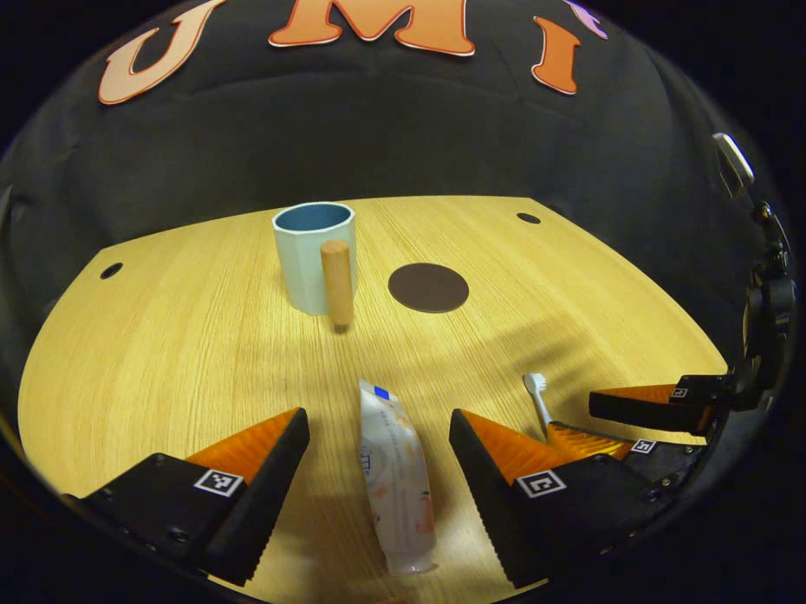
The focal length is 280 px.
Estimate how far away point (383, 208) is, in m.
0.505
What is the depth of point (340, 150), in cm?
45.5
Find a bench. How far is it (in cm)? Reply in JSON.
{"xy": [165, 344], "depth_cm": 24.1}
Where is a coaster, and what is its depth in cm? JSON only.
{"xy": [428, 287], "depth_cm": 31.3}
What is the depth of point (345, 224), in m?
0.221
